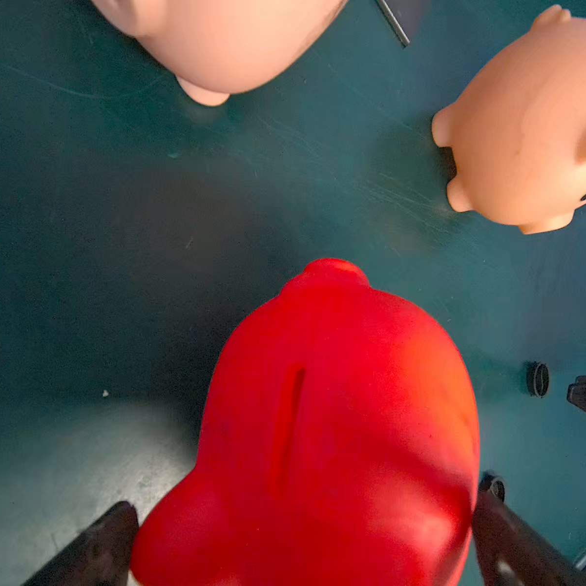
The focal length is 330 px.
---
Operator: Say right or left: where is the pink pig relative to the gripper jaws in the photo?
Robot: Right.
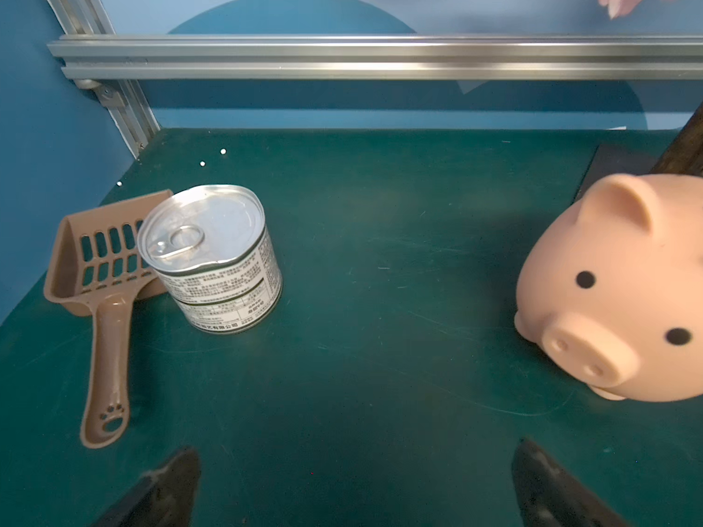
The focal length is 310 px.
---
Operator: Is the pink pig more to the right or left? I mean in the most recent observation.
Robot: Right.
